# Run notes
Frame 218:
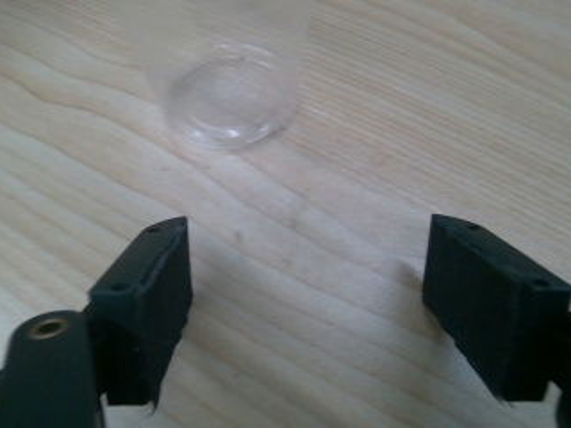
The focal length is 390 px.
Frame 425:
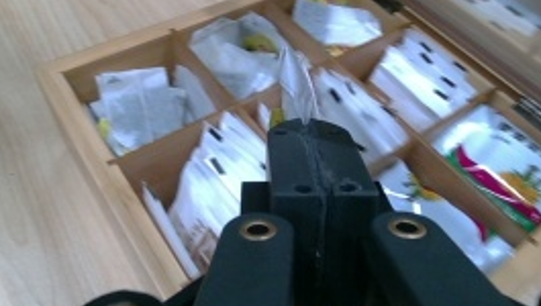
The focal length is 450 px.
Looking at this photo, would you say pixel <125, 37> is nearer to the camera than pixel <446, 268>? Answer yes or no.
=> no
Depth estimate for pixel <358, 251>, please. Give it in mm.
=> 81
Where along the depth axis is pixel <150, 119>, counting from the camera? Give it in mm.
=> 241
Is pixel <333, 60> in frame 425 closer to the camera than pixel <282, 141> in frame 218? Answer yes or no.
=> no
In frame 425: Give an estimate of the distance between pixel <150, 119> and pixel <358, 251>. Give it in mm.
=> 183
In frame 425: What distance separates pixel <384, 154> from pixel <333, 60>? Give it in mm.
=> 69
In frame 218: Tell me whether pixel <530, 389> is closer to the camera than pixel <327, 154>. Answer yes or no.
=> yes
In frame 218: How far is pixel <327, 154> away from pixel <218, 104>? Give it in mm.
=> 43
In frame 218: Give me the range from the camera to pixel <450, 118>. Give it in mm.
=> 138
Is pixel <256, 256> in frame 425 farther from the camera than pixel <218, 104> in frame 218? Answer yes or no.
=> no
